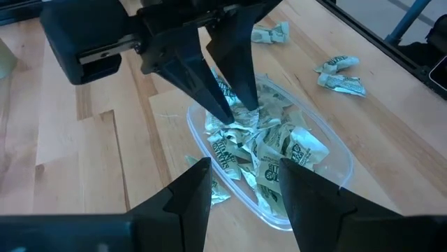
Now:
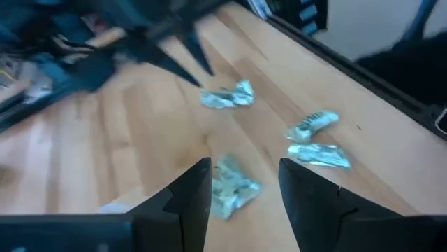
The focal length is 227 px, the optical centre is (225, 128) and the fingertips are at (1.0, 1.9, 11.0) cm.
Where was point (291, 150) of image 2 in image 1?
[320, 79]
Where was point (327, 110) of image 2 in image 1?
[350, 56]
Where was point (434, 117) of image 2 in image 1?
[426, 73]
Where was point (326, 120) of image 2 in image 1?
[349, 61]
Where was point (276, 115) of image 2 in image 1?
[305, 55]
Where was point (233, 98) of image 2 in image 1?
[272, 34]
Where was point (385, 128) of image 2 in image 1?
[391, 76]
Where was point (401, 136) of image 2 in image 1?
[402, 83]
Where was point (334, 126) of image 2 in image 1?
[353, 68]
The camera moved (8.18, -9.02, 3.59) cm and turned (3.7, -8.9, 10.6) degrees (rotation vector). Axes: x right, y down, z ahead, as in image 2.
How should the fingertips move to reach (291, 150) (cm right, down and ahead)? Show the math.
Match in image 1: (320, 79)
Lens distortion: small
Corrected for the turn = (320, 79) rotated by (-3.7, 8.9, -10.6) degrees = (352, 70)
Shift in y = 70 − 150 = -80 px
Pixels from centre = 70 − 128 = -58 px
Depth = (focal length × move down − pixels from centre × move ahead) ÷ shift = (227 × (-9.02) − (-58) × 3.59) ÷ (-80) = (-2047.54 − (-208.22)) ÷ (-80) = -1839.32 ÷ (-80) = 23.0 cm
Right of the camera = (x − centre x) × depth ÷ focal length = (291 − 225) × 23.0 ÷ 227 = 6.7 cm
Down from the camera = (y − centre y) × depth ÷ focal length = (150 − 128) × 23.0 ÷ 227 = 2.2 cm
Offset = (right, down, depth) − fingertips = (6.7, 2.2, 23.0) − (1.0, 1.9, 11.0) = (5.7, 0.3, 12.0) cm
Would the fingertips close on that exact spot? no
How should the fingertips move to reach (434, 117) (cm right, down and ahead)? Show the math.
Match in image 1: (426, 73)
Lens distortion: small
Corrected for the turn = (426, 73) rotated by (-3.7, 8.9, -10.6) degrees = (479, 36)
Shift in y = 36 − 117 = -81 px
Pixels from centre = 36 − 128 = -92 px
Depth = (focal length × move down − pixels from centre × move ahead) ÷ shift = (227 × (-9.02) − (-92) × 3.59) ÷ (-81) = (-2047.54 − (-330.28)) ÷ (-81) = -1717.26 ÷ (-81) = 21.2 cm
Right of the camera ≈ 19.8 cm
Down from the camera ≈ -1.0 cm
Offset = (right, down, depth) − fingertips = (19.8, -1.0, 21.2) − (1.0, 1.9, 11.0) = (18.8, -2.9, 10.2) cm
Would the fingertips close on that exact spot? no
